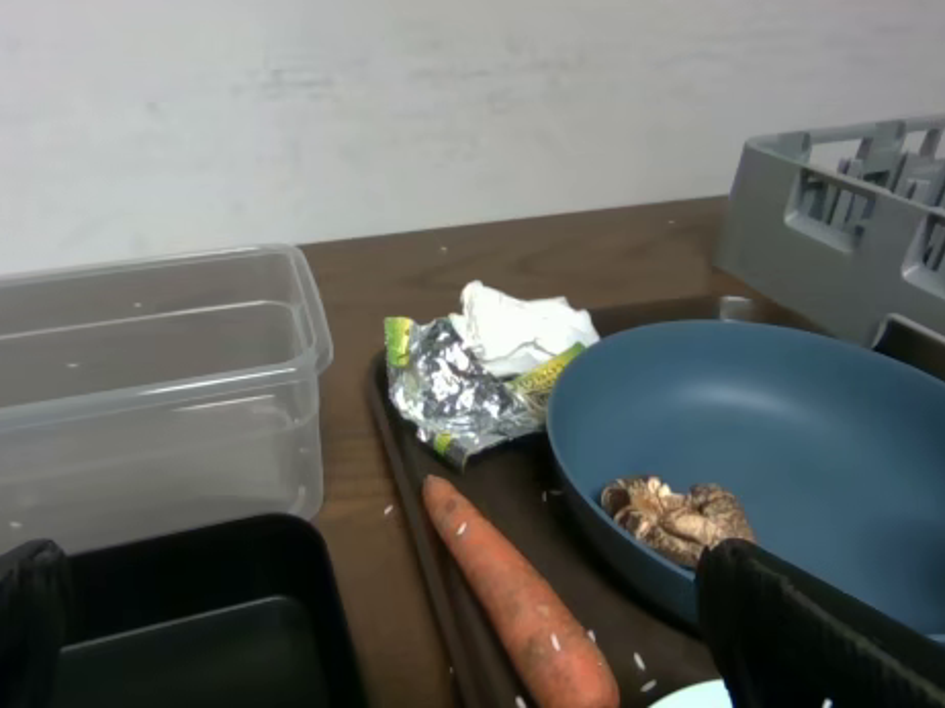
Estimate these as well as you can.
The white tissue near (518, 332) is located 34 cm from the end effector's fingertips.
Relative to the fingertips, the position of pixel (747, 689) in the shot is lower.
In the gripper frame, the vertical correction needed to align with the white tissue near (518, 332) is 11 cm down.
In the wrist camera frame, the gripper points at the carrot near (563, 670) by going down.
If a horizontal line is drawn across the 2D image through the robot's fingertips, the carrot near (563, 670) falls below it.
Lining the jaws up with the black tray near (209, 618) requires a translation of 7 cm left and 15 cm down.
